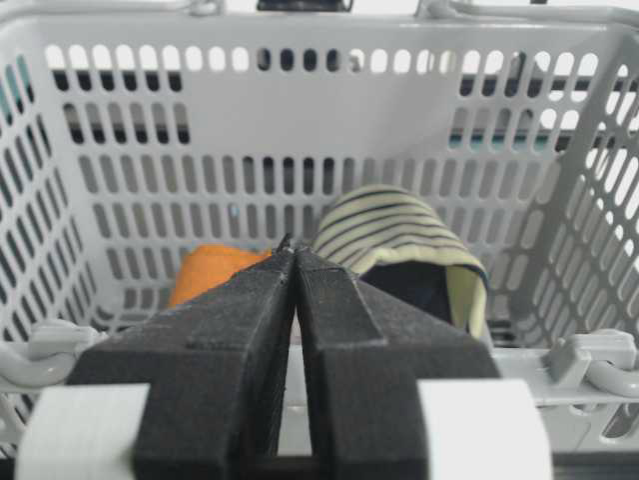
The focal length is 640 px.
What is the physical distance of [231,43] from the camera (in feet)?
1.21

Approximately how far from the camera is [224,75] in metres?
0.39
